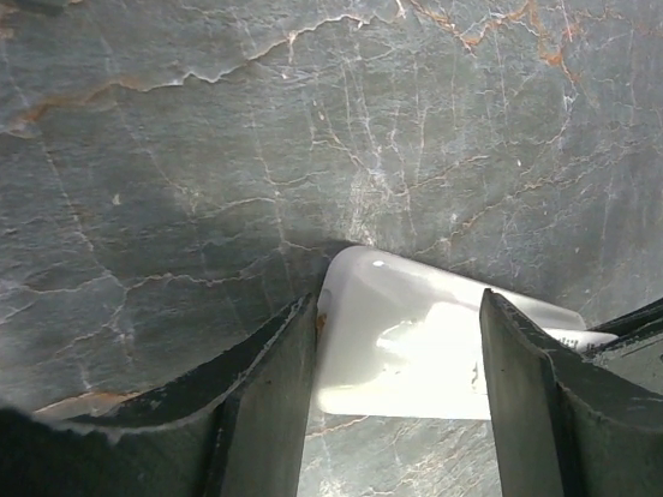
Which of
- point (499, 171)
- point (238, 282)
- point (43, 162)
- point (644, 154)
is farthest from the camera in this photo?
point (644, 154)

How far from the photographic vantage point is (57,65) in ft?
0.367

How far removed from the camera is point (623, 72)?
8.77 inches

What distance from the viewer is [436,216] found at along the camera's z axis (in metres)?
0.175

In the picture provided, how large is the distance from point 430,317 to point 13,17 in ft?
0.398

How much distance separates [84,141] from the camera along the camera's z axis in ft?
0.384

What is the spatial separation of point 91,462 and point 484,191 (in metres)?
0.163

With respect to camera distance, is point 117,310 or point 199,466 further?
point 117,310

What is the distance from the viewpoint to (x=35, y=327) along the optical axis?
4.70 inches

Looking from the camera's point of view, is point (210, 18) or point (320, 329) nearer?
point (210, 18)

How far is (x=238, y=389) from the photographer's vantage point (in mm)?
84

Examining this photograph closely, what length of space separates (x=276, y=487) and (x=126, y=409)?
3.3 cm

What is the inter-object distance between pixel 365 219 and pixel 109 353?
0.077 m

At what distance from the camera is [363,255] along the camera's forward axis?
153 mm

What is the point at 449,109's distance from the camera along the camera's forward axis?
170 mm

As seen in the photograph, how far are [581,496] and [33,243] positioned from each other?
0.112 m

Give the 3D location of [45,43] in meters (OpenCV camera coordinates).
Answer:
(-0.056, -0.041, 0.110)

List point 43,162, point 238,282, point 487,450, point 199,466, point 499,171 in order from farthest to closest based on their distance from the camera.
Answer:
point 487,450
point 499,171
point 238,282
point 43,162
point 199,466

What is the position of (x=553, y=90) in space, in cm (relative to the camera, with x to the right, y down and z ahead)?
(8.9, -6.4, 19.7)

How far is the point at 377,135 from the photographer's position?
15.6 centimetres

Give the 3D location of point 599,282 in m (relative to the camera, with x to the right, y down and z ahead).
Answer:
(0.135, 0.017, 0.244)

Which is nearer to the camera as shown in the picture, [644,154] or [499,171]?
[499,171]

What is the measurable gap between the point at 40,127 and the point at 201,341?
6.1cm
